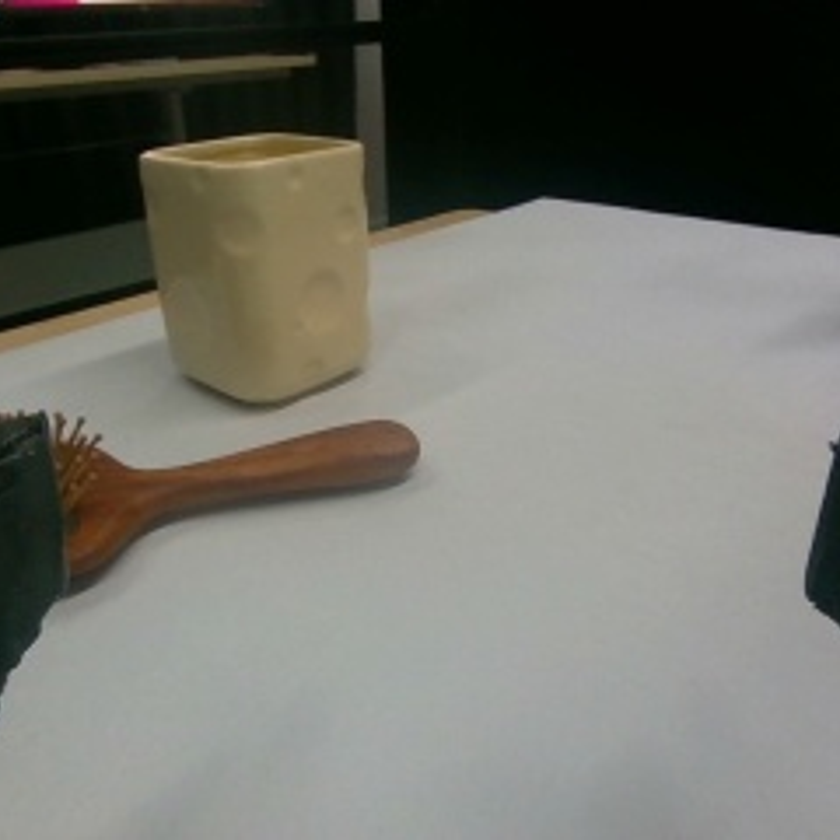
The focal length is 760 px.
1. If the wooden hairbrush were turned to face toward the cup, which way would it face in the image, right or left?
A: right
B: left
A
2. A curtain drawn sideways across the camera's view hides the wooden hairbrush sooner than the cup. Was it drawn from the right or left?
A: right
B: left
B
